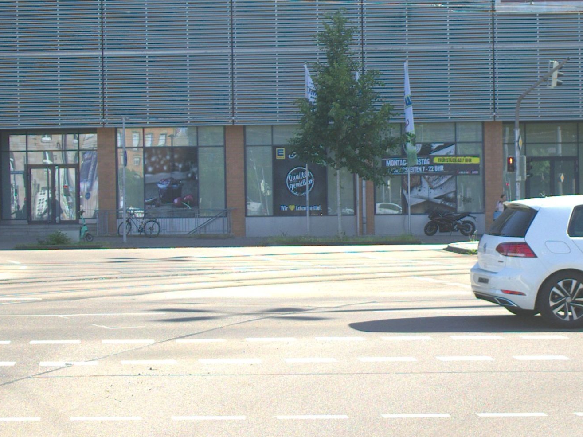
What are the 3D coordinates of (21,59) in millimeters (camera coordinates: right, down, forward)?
(-11209, -6549, 63050)

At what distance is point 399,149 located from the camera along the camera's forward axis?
179ft

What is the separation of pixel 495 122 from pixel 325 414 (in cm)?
5320

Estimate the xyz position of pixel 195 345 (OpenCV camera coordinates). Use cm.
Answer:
(-92, 122, 1460)

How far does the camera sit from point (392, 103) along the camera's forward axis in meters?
62.3

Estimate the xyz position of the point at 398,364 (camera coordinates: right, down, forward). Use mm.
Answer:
(933, 1262, 13230)

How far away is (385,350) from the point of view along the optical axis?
1421 centimetres

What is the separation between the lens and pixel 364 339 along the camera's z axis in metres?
15.1

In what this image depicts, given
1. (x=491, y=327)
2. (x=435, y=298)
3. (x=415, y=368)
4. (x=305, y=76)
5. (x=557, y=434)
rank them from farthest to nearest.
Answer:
(x=305, y=76)
(x=435, y=298)
(x=491, y=327)
(x=415, y=368)
(x=557, y=434)

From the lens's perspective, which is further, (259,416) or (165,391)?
(165,391)

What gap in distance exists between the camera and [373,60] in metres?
62.3

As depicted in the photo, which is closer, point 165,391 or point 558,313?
point 165,391

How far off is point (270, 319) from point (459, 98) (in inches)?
1805

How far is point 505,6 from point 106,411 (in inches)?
2101

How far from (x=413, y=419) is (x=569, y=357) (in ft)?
12.9

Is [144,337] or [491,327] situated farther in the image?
[491,327]

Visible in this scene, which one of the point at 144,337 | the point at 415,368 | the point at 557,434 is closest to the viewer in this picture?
the point at 557,434

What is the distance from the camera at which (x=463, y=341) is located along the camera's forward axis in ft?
49.4

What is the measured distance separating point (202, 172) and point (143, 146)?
270 centimetres

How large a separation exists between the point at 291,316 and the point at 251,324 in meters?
0.79

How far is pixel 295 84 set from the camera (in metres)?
62.5

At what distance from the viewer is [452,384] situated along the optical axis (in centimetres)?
1194

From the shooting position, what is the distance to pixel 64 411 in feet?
34.6
